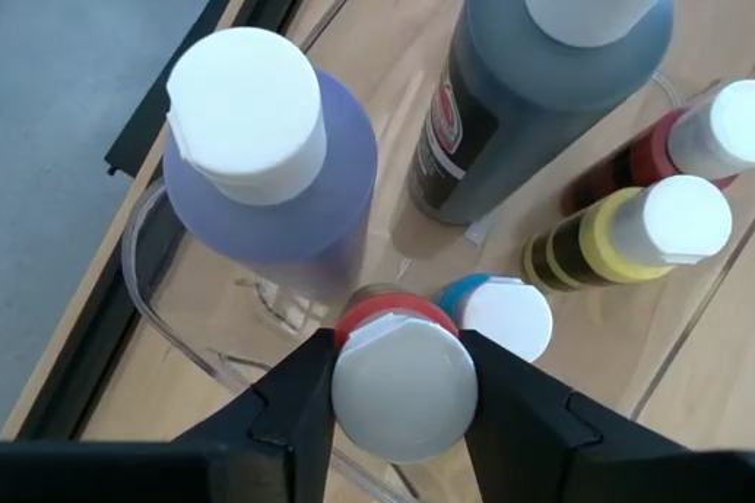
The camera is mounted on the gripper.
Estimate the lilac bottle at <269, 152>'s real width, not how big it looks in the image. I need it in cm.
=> 4.6 cm
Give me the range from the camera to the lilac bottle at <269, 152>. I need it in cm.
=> 8.1 cm
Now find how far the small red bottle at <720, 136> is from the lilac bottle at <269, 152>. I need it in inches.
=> 5.7 in
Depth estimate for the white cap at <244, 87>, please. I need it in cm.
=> 8.0 cm
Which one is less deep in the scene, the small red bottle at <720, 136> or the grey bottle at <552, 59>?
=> The grey bottle
